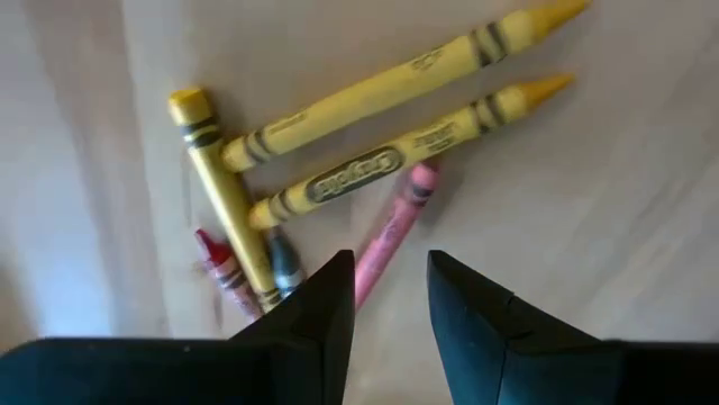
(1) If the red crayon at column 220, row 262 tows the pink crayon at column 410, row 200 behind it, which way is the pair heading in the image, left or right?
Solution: left
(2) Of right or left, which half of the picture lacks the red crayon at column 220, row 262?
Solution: right
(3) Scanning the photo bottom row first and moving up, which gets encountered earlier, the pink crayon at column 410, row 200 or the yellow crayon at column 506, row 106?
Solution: the pink crayon
